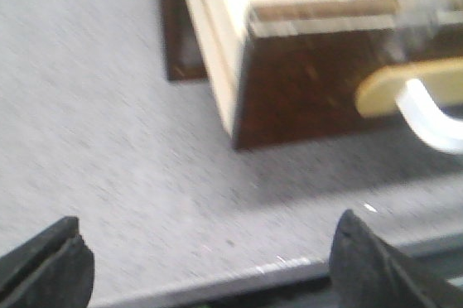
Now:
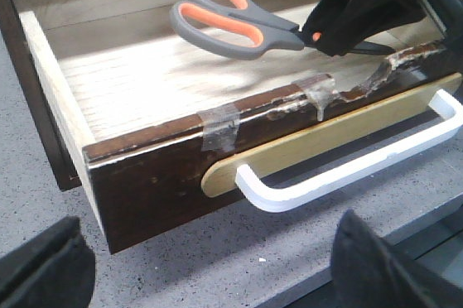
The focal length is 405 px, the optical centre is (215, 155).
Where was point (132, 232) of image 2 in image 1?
[264, 131]
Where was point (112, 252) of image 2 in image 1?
[236, 149]
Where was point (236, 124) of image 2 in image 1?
[438, 22]
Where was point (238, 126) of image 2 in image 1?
[440, 26]
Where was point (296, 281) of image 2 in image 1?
[405, 240]
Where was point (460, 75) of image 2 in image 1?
out of view
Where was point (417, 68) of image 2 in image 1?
out of view
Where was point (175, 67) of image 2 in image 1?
out of view
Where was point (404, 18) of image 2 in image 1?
out of view
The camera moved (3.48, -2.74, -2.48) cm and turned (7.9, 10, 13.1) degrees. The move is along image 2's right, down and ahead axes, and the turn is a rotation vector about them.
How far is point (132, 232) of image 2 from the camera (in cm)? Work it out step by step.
Same point in image 1: (264, 131)
Lens distortion: small
Without the rotation = (264, 131) rotated by (-7.9, -10, -13.1) degrees = (193, 184)
Shift in x = 193 - 132 = 61 px
Pixels from centre = 193 - 215 = -22 px
Depth = (focal length * move right - pixels from centre * move ahead) / shift = (405 * 3.48 - (-22) * (-2.48)) / 61 = (1409.4 - 54.56) / 61 = 1354.84 / 61 = 22.2 cm
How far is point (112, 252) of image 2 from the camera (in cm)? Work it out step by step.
Same point in image 1: (236, 149)
Lens distortion: small
Without the rotation = (236, 149) rotated by (-7.9, -10, -13.1) degrees = (170, 208)
Shift in x = 170 - 112 = 58 px
Pixels from centre = 170 - 215 = -45 px
Depth = (focal length * move right - pixels from centre * move ahead) / shift = (405 * 3.48 - (-45) * (-2.48)) / 58 = (1409.4 - 111.6) / 58 = 1297.8 / 58 = 22.4 cm
